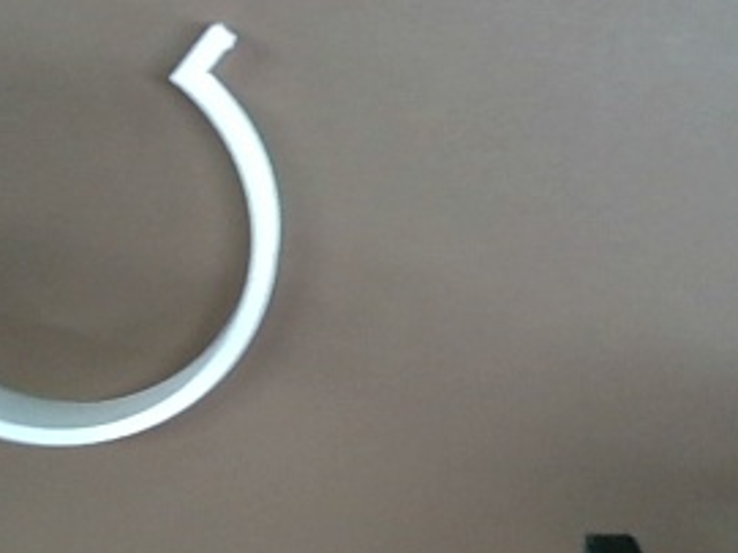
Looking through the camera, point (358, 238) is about 41.1 centimeters away.
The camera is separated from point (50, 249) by 40.2 centimeters.
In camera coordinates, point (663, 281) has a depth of 42.6 centimeters.
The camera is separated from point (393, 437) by 43.3 centimeters.
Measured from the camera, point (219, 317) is 41.4 centimeters away.
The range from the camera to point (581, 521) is 44.9 centimeters.
